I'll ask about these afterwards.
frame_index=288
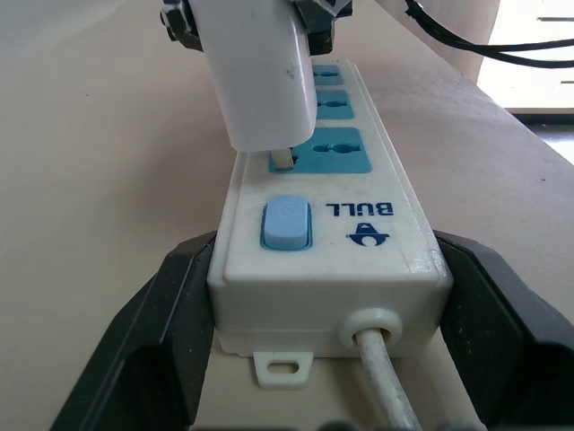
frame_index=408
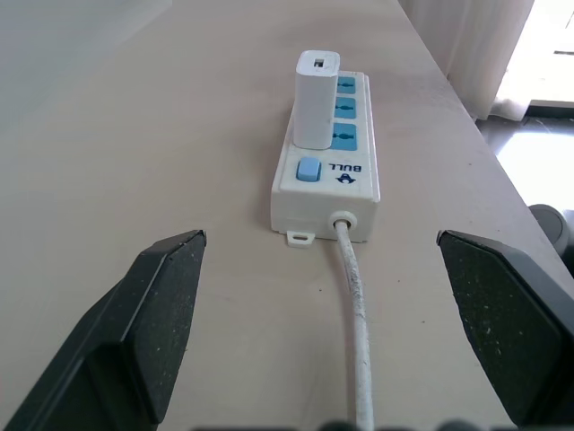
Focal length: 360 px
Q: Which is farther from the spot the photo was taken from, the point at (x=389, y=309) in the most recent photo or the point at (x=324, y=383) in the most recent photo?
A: point at (x=389, y=309) in the most recent photo
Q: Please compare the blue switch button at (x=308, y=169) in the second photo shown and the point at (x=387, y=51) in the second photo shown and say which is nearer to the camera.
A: blue switch button at (x=308, y=169) in the second photo shown
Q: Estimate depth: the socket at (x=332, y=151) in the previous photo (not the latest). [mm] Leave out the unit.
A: 127
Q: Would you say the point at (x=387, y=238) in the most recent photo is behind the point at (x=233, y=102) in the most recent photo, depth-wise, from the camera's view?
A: no
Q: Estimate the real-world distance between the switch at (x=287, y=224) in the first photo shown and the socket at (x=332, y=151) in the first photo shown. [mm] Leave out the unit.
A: 47
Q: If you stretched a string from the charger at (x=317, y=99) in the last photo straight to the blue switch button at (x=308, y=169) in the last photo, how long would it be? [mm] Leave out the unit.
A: 37
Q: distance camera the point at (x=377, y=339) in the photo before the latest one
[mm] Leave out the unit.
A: 86
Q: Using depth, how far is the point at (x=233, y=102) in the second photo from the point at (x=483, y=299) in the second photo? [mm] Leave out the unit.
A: 289
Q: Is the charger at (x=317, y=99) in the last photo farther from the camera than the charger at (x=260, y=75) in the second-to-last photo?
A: yes
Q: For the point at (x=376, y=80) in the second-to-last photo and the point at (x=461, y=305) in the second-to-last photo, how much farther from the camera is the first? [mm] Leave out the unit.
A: 204
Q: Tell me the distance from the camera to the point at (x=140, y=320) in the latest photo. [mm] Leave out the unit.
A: 61
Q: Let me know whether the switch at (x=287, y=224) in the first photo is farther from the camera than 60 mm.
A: yes
